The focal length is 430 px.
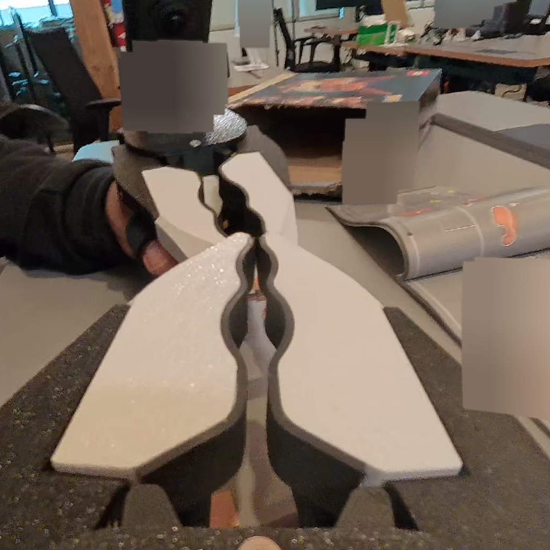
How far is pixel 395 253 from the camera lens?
353 mm

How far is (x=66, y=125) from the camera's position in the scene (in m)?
0.561

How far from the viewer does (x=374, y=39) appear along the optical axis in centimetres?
357.5

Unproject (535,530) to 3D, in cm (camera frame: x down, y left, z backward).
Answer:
(3.4, -3.4, -5.9)

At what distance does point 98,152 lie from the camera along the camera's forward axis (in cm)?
69.7

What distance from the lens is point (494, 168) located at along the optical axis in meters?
0.495

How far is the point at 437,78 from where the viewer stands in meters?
0.624

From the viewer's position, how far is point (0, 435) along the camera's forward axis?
6.6 centimetres

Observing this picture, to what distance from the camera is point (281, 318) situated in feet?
0.316

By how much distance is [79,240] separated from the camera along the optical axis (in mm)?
329
